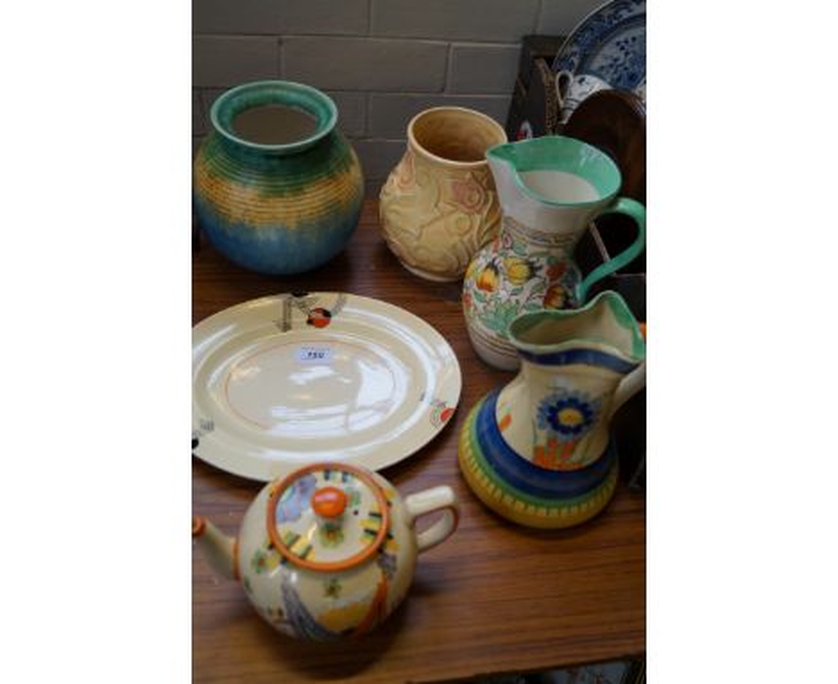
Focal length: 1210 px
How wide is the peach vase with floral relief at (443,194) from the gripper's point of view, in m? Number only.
0.13
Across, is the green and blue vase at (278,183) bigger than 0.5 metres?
Nope.
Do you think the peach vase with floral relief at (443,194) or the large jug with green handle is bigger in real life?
large jug with green handle
